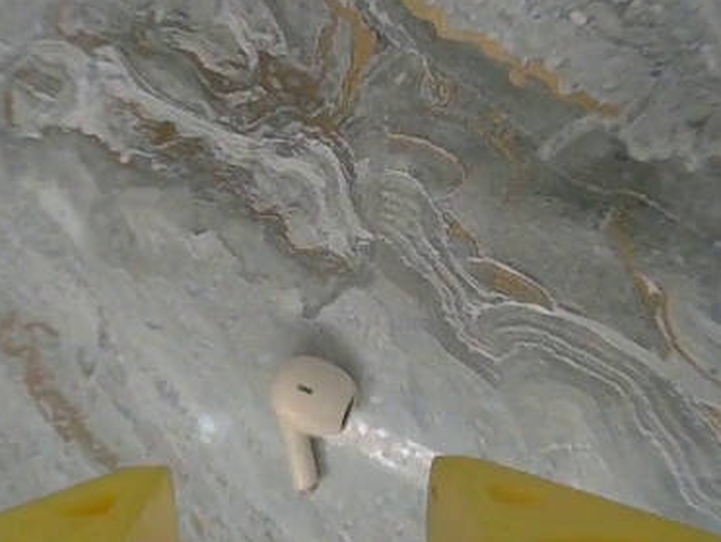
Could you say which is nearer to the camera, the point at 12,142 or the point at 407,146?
the point at 407,146

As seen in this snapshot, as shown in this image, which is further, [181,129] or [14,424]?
[14,424]

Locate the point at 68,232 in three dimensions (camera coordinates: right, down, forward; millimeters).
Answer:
(-71, -9, 180)

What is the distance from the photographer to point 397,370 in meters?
0.16

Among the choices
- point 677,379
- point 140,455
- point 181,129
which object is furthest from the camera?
point 140,455

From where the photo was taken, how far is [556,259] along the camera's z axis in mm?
143

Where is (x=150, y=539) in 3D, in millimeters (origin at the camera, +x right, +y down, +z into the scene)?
(-23, 29, 82)

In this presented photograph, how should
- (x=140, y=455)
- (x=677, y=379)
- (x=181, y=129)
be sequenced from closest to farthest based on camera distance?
(x=677, y=379), (x=181, y=129), (x=140, y=455)

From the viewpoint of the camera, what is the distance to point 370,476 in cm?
16.6

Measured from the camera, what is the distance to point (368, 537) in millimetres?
169

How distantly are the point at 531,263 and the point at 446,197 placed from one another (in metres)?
0.02

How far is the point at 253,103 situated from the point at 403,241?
0.04m

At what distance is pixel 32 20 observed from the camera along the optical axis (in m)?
0.17

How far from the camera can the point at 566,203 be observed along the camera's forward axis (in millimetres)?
140

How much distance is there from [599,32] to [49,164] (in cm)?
12.6

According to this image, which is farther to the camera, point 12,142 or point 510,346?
point 12,142

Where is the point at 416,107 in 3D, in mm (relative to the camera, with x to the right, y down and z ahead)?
(11, -31, 145)

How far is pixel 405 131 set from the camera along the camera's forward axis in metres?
0.15

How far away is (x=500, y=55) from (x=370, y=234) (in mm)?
43

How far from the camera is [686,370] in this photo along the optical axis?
0.14m

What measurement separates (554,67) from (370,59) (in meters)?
0.04

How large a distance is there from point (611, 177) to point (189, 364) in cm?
10.0

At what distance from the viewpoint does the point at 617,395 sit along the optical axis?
145 millimetres
